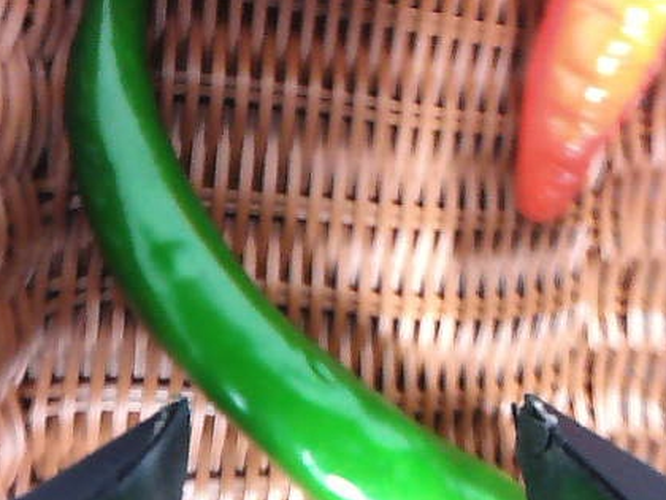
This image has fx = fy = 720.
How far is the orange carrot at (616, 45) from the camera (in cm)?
15.7
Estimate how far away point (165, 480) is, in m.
0.12
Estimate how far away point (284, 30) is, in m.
0.16
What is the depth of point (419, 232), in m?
0.17
